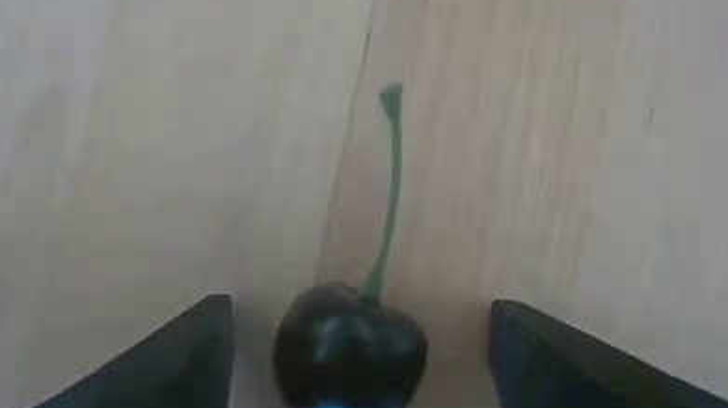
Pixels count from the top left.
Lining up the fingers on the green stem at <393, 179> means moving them 0 inches right and 1 inch up.
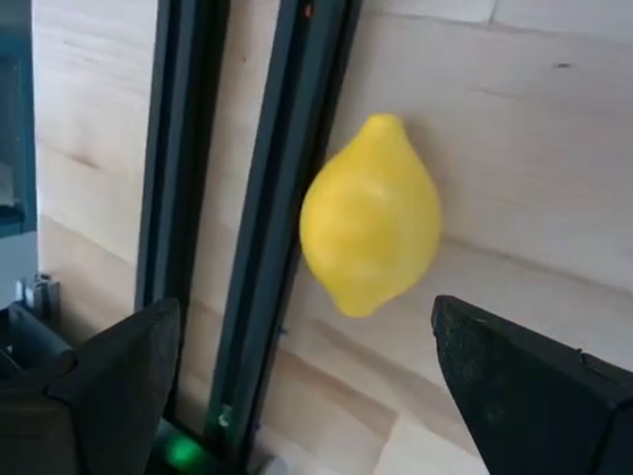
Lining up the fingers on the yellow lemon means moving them 1 inch right and 1 inch up.
